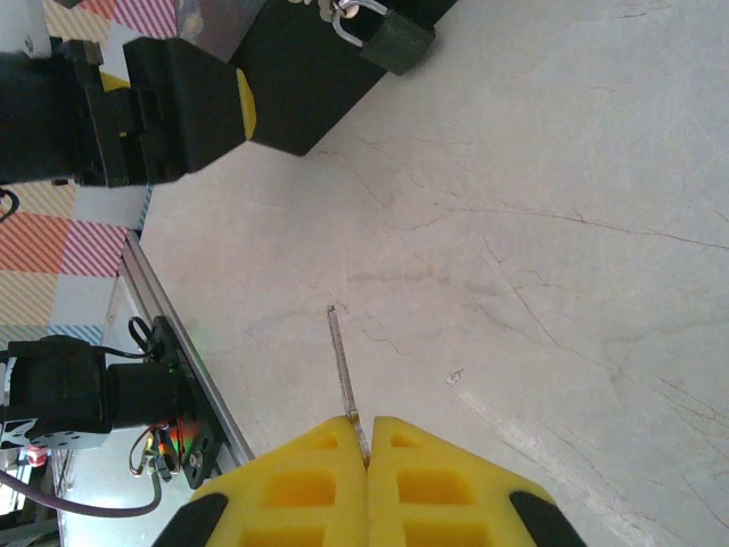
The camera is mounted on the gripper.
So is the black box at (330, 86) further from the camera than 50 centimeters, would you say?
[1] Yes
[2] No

2

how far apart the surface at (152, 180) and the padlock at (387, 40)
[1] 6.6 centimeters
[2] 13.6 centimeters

2

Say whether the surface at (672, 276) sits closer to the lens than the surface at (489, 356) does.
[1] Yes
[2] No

1

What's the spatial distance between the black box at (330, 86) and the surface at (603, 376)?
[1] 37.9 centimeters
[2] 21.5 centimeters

2

